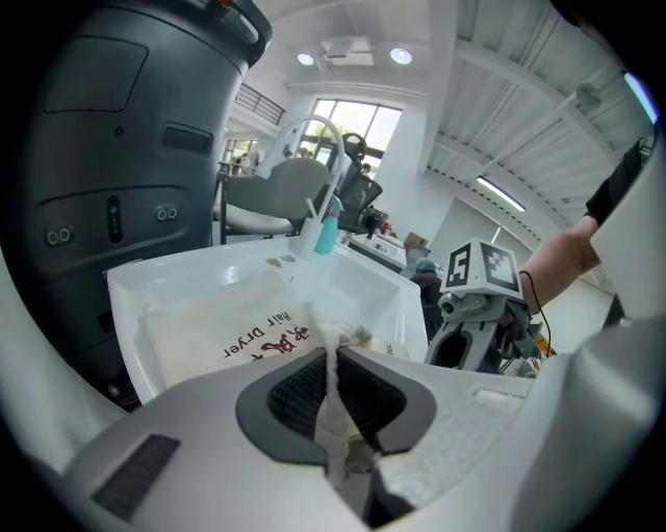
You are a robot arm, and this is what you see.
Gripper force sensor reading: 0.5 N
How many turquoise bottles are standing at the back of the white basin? There is one turquoise bottle.
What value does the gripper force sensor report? The gripper force sensor reports 0.5 N.
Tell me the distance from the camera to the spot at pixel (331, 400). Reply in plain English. The range from the camera to the spot at pixel (331, 400) is 9.4 cm.
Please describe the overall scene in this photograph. A gripper holds the drawstring end of a pale fabric bag over a white basin in a bright indoor space. A large dark grey object stands to the left, while a person's arm and a second device bearing black-and-white square markers are visible to the right. Chairs and tall windows can be seen in the background.
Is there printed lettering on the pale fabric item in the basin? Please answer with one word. Yes
